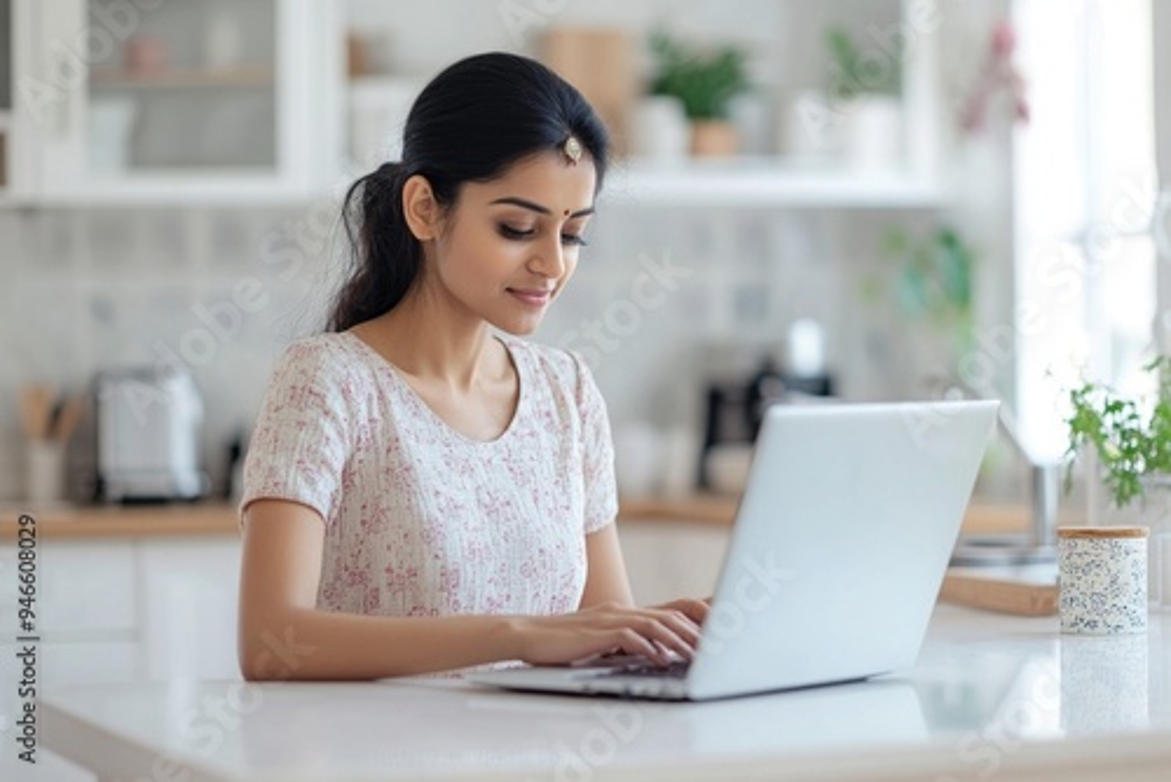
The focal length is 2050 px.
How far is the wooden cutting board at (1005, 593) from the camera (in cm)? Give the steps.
Endpoints: (941, 590), (1058, 590)
Actual size ≈ 14.3 cm
Apparent size = 1058 - 941 = 117 px
Depth = focal length × actual size / apparent size = 2050 × 14.3 / 117 = 250.6 cm
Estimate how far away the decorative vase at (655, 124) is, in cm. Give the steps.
Endpoints: (660, 95), (660, 160)
Actual size ≈ 13.7 cm
Apparent size = 160 - 95 = 65 px
Depth = focal length × actual size / apparent size = 2050 × 13.7 / 65 = 432.1 cm
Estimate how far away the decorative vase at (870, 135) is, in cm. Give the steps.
Endpoints: (870, 95), (870, 167)
Actual size ≈ 15.8 cm
Apparent size = 167 - 95 = 72 px
Depth = focal length × actual size / apparent size = 2050 × 15.8 / 72 = 449.9 cm
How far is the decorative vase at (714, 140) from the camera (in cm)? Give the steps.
Endpoints: (690, 137), (737, 137)
Actual size ≈ 10.0 cm
Apparent size = 737 - 690 = 47 px
Depth = focal length × actual size / apparent size = 2050 × 10.0 / 47 = 436.2 cm
